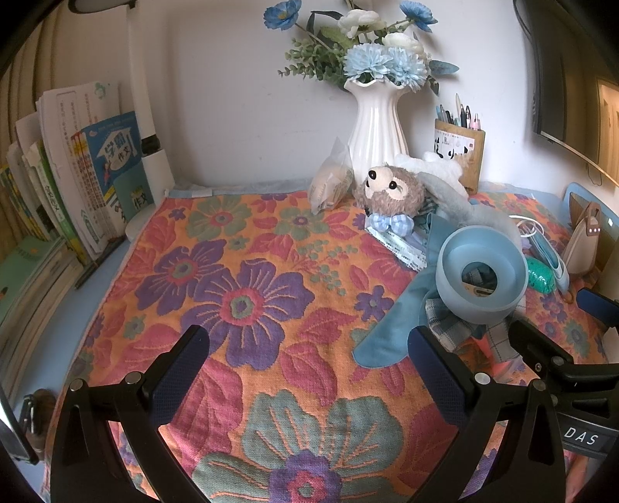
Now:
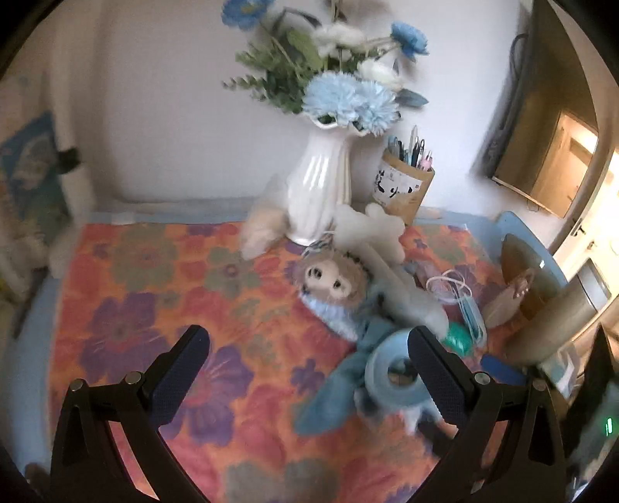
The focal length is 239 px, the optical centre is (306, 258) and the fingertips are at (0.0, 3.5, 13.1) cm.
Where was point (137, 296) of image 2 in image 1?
[206, 243]
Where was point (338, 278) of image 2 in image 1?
[394, 179]
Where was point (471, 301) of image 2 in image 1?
[543, 237]
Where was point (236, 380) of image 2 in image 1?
[294, 302]
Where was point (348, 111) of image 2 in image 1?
[380, 67]
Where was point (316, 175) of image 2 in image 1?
[370, 131]
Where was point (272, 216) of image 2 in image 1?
[337, 170]
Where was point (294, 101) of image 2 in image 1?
[339, 74]
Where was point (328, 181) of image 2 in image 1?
[382, 133]
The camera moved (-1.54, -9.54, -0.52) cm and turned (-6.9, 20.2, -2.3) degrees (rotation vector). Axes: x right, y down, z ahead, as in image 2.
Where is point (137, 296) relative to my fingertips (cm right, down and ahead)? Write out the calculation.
Same point in image 1: (206, 243)
Lens distortion: too large to triangulate
Depth ≈ 21.1 cm
Right of the camera ≈ -18.6 cm
Down from the camera ≈ 4.1 cm
Offset = (right, down, depth) - fingertips = (-18.6, 4.1, 21.1) - (0.0, 3.5, 13.1) = (-18.6, 0.6, 8.0) cm
Is that point where the fingertips would close? no
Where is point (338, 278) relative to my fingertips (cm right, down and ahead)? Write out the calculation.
Same point in image 1: (394, 179)
Lens distortion: small
Corrected for the turn = (394, 179) rotated by (6.9, -20.2, 2.3) degrees = (311, 154)
Parallax in y = 154 - 278 = -124 px
Pixels from centre = 154 - 258 = -104 px
Depth = (focal length × move down - pixels from centre × move ahead) / parallax = (239 × (-9.54) - (-104) × (-0.52)) / (-124) = (-2280.06 - 54.08) / (-124) = -2334.14 / (-124) = 18.8 cm
Right of the camera = (x - centre x) × depth / focal length = (338 - 306) × 18.8 / 239 = 2.5 cm
Down from the camera = (y - centre y) × depth / focal length = (278 - 258) × 18.8 / 239 = 1.6 cm
Offset = (right, down, depth) - fingertips = (2.5, 1.6, 18.8) - (0.0, 3.5, 13.1) = (2.5, -1.9, 5.7) cm
Is that point where the fingertips would close? no
